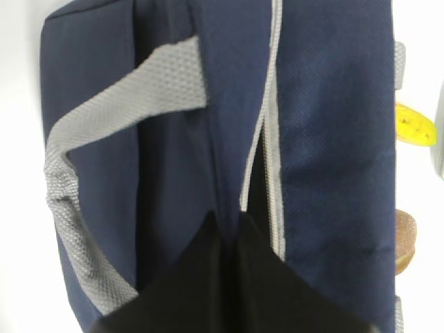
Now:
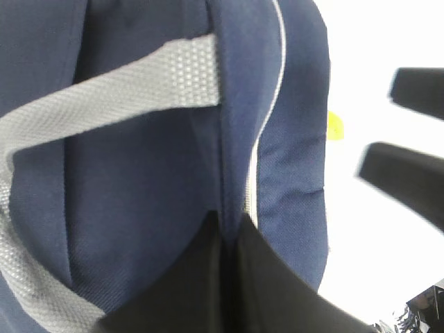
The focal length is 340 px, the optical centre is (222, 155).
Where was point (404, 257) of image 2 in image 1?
out of view
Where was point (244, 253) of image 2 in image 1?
on the gripper
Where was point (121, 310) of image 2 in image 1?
on the gripper
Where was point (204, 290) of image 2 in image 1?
on the gripper
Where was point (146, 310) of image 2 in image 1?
on the gripper
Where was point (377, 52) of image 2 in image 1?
out of view
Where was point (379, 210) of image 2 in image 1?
out of view
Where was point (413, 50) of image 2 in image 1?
out of view
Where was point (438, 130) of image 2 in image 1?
out of view
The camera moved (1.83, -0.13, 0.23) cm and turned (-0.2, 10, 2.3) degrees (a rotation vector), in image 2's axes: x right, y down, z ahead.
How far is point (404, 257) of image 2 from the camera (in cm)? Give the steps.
Match in image 1: out of view, so can't triangulate
Estimated depth ≈ 55.6 cm
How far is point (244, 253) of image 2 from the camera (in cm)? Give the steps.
Match in image 1: it moves with the camera, so can't triangulate
Estimated depth ≈ 8.8 cm
